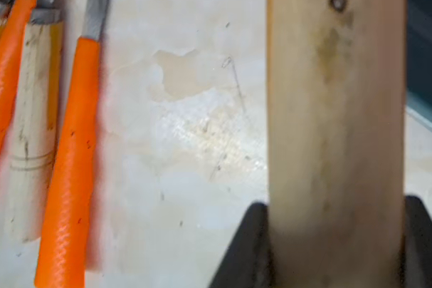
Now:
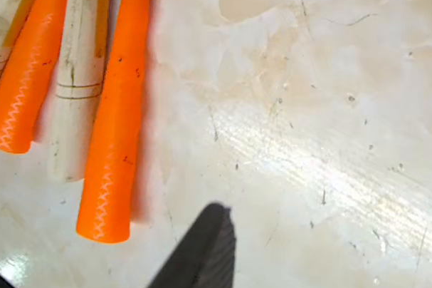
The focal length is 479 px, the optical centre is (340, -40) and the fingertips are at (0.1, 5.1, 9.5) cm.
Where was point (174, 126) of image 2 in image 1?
[123, 188]
